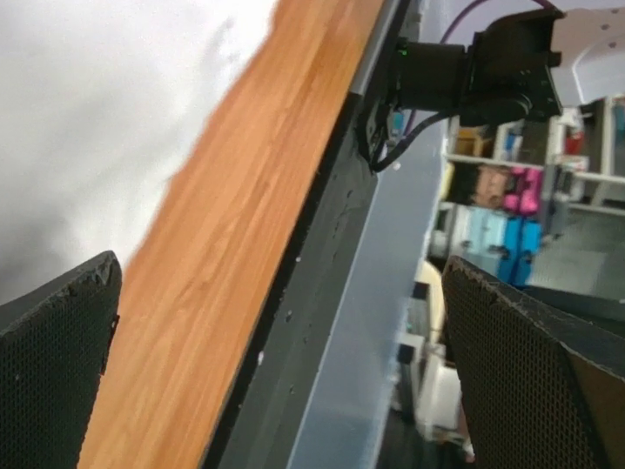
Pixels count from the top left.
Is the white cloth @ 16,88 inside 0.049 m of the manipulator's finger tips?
No.
